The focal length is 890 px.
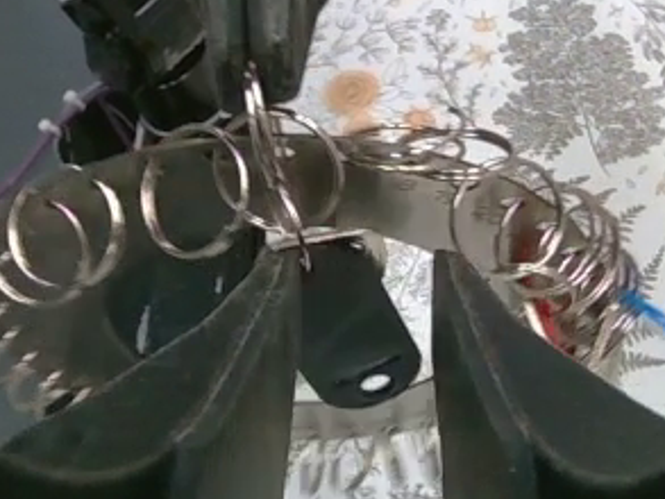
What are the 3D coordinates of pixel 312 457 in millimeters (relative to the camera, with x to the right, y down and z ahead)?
(-10, 105, 471)

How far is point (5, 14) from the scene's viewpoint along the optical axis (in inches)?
28.94

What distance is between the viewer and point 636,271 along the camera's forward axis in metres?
0.48

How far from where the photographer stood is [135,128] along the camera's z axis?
61.9cm

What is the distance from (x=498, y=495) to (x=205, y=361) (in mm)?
38

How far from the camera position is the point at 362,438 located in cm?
47.3

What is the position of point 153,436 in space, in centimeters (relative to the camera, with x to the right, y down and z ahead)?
(-1.5, 1.5, 7.7)

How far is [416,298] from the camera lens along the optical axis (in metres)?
0.51

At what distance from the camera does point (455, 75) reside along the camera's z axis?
59.1cm

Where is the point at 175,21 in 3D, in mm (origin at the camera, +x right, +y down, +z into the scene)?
(-90, -132, 507)

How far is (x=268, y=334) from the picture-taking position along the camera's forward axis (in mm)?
109

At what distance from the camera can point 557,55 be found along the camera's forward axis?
1.901 feet

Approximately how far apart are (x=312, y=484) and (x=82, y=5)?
0.944ft

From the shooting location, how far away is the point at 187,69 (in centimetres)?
55.1
